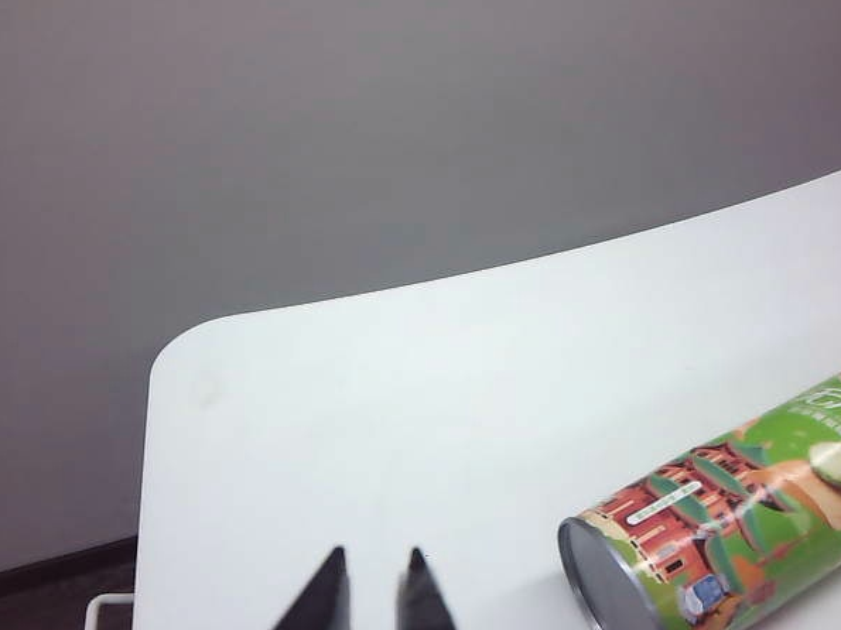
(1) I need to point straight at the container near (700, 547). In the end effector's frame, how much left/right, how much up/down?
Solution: The gripper should go 10.2 cm right and 10.5 cm down.
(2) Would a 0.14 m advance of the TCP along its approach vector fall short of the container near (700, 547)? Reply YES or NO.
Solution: NO.
